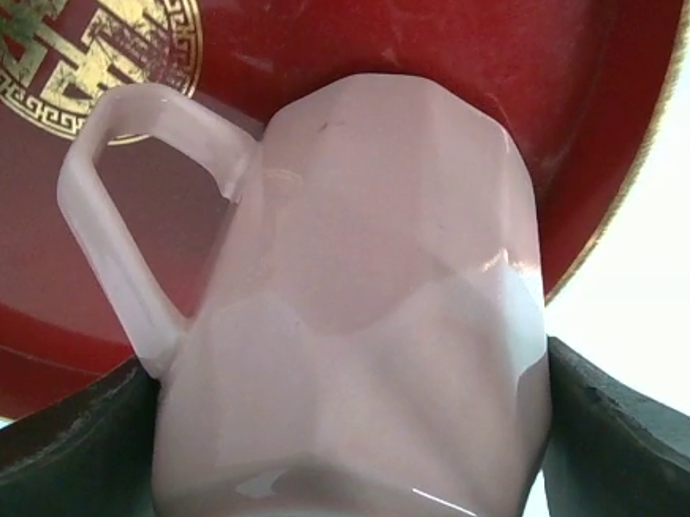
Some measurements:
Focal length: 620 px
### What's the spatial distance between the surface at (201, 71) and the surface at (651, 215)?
14.3 centimetres

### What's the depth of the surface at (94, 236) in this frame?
12.5 centimetres

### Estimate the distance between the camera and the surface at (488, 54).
16.3 centimetres

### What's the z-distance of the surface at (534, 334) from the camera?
12.0 centimetres

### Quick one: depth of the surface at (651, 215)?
19.1 centimetres

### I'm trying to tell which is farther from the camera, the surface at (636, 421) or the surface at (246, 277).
The surface at (246, 277)

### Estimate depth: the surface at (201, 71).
17.5 centimetres

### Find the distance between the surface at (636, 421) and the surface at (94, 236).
10.4 centimetres

